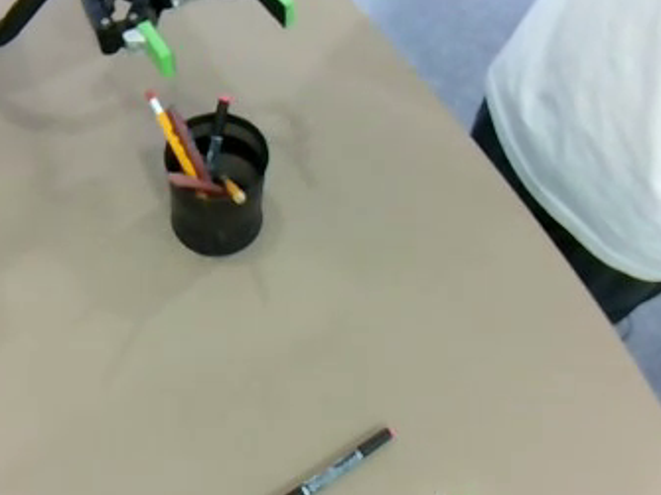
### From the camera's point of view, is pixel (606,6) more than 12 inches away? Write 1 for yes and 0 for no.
1

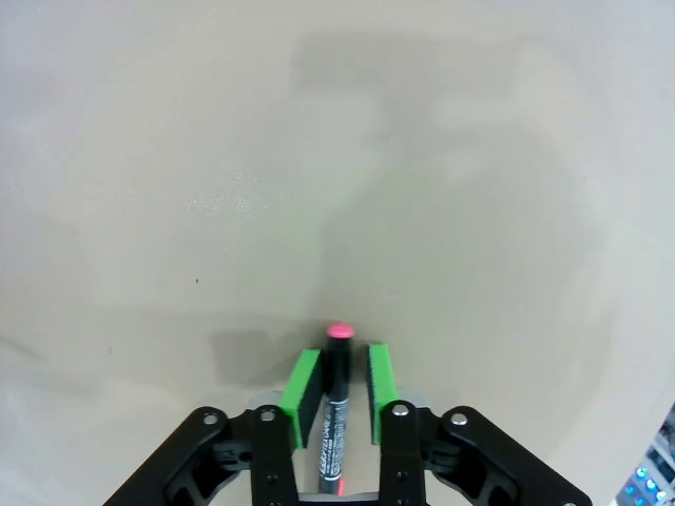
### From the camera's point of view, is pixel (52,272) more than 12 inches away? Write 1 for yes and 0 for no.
0

